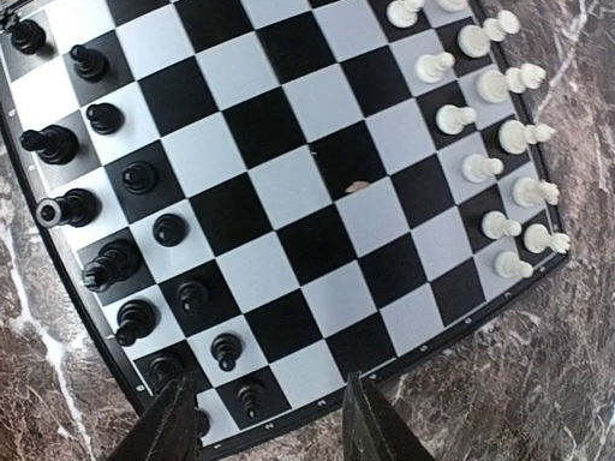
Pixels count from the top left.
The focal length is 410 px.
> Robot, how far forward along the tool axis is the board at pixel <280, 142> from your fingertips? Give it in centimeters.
Around 12.7 centimeters to go.
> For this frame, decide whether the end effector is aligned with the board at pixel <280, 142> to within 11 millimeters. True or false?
False.
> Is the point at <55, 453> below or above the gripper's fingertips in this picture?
The point at <55, 453> appears below the gripper's fingertips in the picture.
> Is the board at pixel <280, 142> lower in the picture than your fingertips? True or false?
False.
